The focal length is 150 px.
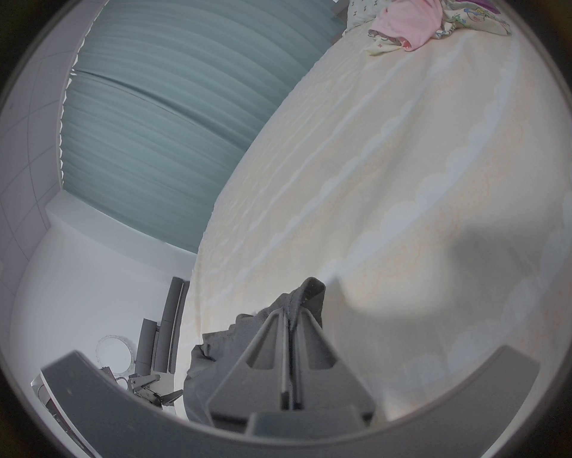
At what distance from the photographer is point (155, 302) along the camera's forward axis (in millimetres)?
1460

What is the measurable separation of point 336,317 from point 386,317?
0.032 metres

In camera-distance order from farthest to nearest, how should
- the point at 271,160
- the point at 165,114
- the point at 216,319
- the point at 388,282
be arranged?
1. the point at 165,114
2. the point at 271,160
3. the point at 216,319
4. the point at 388,282

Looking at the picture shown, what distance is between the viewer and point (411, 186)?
0.262 ft

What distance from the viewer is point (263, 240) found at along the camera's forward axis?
21.4cm

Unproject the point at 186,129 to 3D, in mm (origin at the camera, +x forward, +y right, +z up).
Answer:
(1103, -901, 895)

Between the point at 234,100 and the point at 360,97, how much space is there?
4.417ft

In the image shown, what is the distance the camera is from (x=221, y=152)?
4.308 ft

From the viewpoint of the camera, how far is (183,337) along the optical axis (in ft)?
1.495

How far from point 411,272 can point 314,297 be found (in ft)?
0.197

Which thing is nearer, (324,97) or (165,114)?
(324,97)

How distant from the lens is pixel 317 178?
169 mm

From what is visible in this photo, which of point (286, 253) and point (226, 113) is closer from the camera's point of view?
point (286, 253)

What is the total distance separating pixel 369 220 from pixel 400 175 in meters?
0.040

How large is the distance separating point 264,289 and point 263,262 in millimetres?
37

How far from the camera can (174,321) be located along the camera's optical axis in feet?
4.524

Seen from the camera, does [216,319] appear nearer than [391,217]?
No

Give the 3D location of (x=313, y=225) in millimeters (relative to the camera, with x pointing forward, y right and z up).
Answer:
(145, 26, 3)

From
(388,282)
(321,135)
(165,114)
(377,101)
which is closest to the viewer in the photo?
(388,282)

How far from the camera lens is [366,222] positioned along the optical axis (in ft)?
0.325

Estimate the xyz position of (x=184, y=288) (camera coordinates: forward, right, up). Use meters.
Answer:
(1.750, -1.350, -0.783)

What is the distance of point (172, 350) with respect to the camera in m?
1.163

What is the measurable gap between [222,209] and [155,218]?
168.6 centimetres
